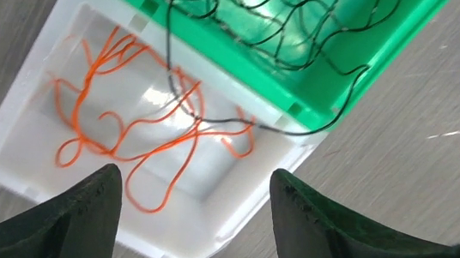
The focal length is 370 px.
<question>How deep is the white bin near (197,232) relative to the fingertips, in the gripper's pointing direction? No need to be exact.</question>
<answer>4 centimeters.</answer>
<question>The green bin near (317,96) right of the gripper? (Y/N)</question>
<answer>Y.</answer>
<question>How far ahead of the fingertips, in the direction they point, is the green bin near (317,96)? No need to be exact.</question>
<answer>9 centimeters.</answer>
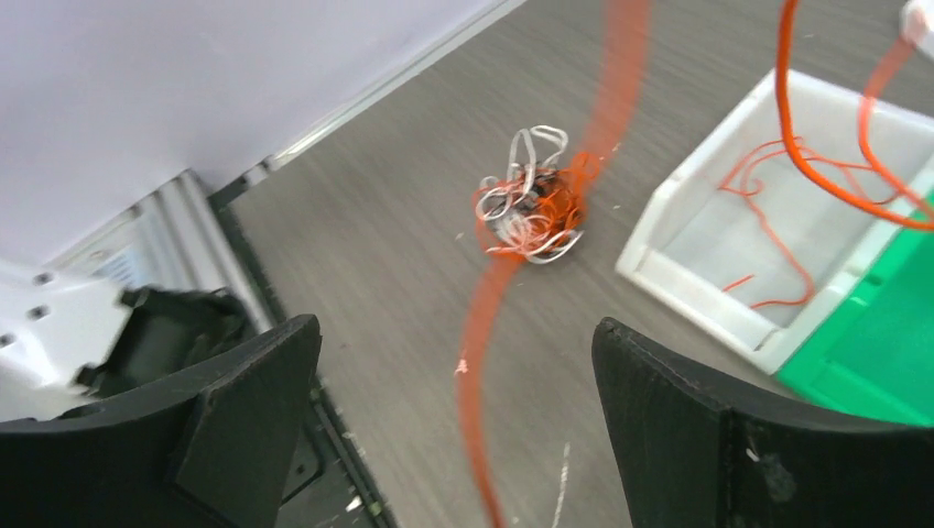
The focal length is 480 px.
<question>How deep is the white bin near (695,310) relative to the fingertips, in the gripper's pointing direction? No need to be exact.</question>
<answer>10 centimeters.</answer>
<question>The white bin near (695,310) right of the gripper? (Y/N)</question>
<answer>Y.</answer>
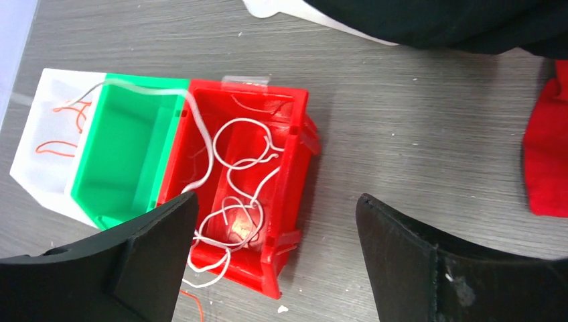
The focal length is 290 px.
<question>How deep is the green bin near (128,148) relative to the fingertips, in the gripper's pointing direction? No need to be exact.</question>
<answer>16 centimeters.</answer>
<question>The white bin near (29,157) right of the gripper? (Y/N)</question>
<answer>N.</answer>
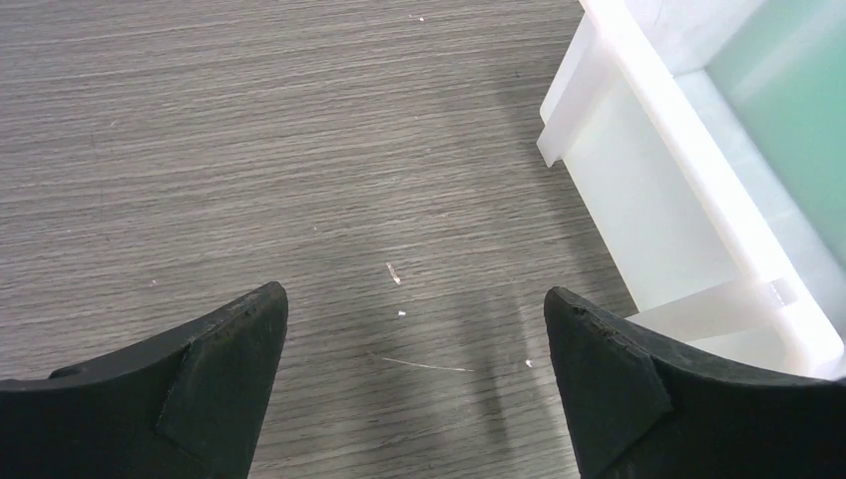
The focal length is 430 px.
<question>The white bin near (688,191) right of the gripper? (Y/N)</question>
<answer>Y.</answer>
